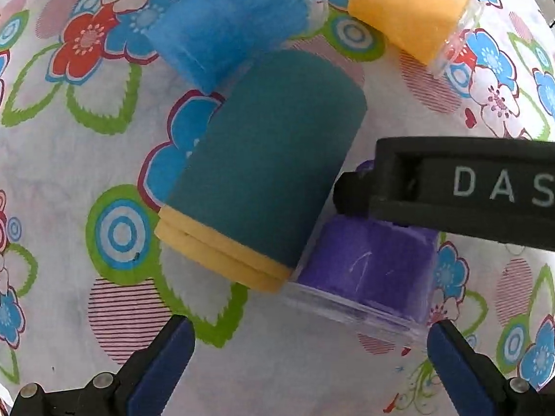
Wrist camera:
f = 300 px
In camera coordinates, the blue cup at x=228, y=22 has a depth of eleven centimetres.
The dark teal cup at x=267, y=182 has a width of six centimetres.
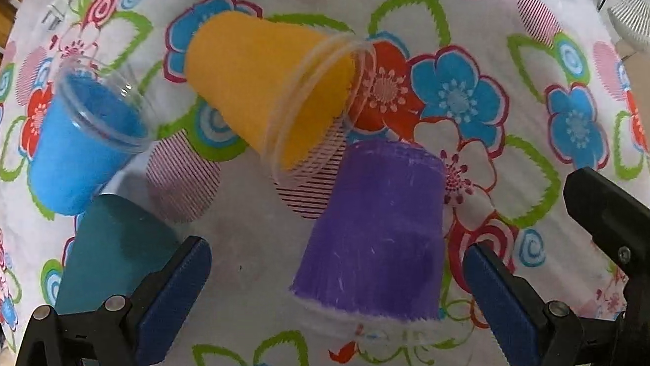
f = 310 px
In camera coordinates, the blue cup at x=80, y=139 has a depth of eleven centimetres.
The orange cup at x=273, y=89 has a width of six centimetres.
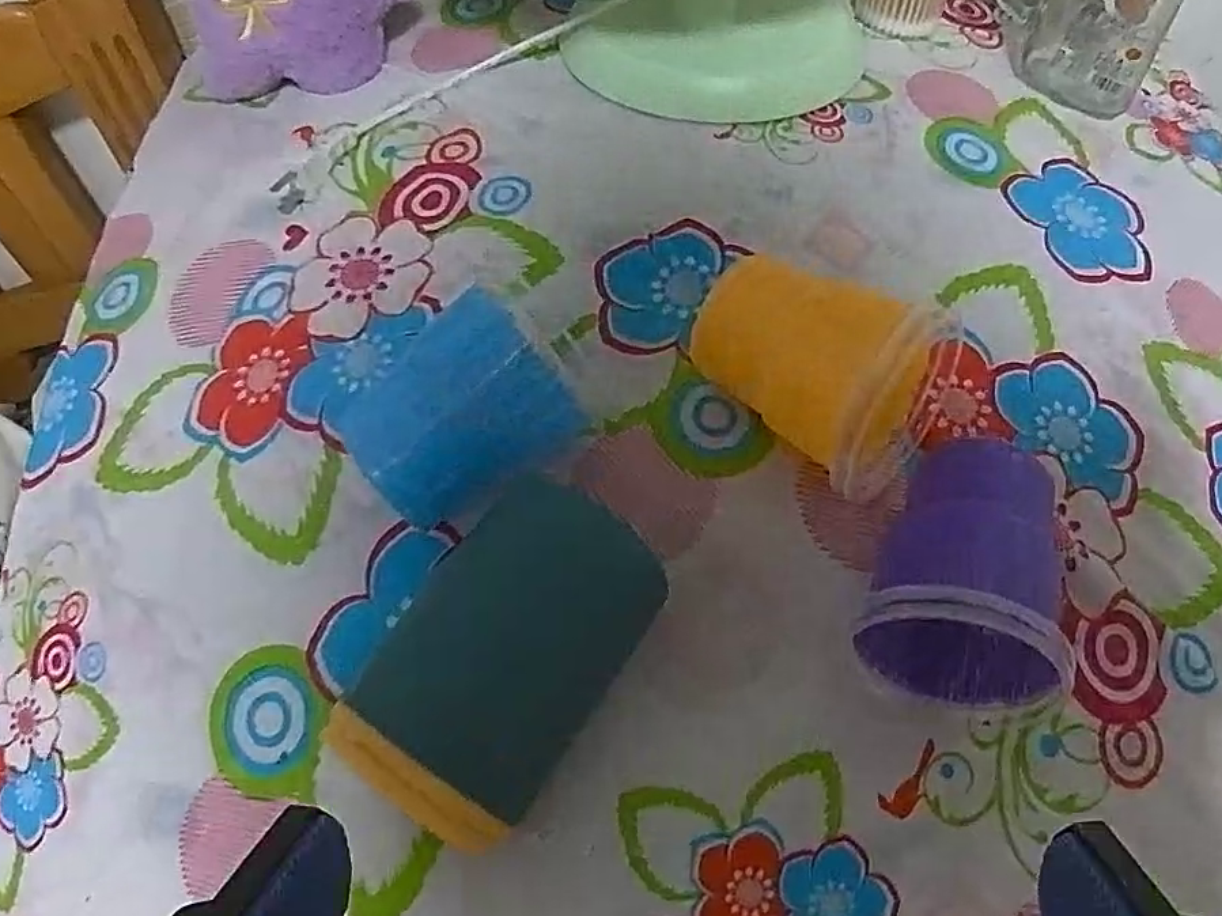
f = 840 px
In camera coordinates, the purple cup at x=968, y=580 has a depth of twenty-three centimetres.
